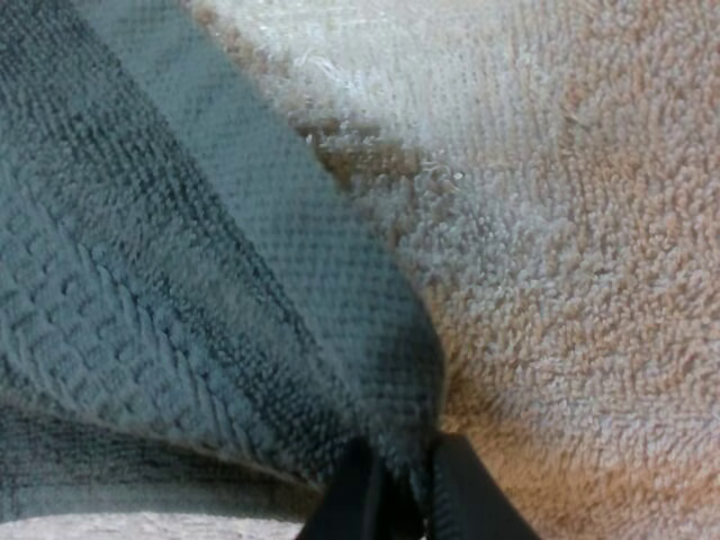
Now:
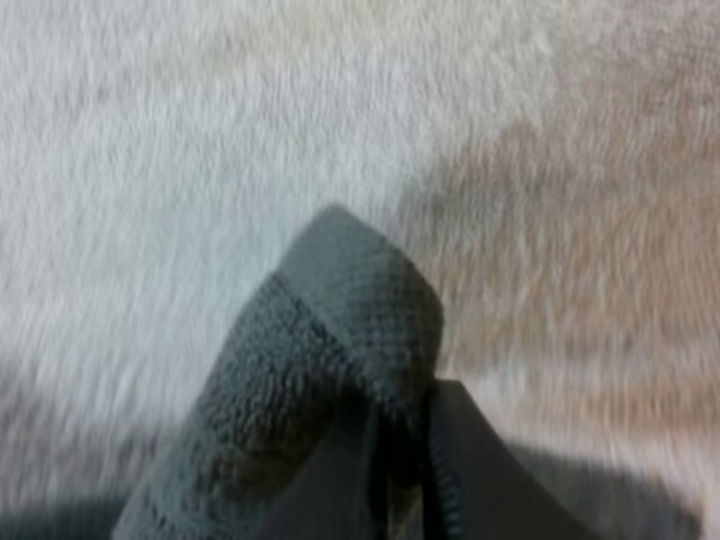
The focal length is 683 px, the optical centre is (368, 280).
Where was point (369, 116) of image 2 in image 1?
out of view
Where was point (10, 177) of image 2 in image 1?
out of view
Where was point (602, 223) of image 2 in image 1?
out of view
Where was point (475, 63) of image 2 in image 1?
out of view
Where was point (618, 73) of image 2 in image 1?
out of view
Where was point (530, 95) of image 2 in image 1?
out of view
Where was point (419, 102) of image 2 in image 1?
out of view
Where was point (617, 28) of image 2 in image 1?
out of view
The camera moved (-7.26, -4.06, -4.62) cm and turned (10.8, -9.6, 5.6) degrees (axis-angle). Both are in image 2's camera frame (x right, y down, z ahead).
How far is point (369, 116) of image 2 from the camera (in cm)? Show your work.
Match in image 1: out of view, so can't triangulate
Depth ≈ 22.7 cm
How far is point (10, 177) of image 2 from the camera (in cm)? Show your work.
Match in image 1: out of view, so can't triangulate
Depth ≈ 26.7 cm
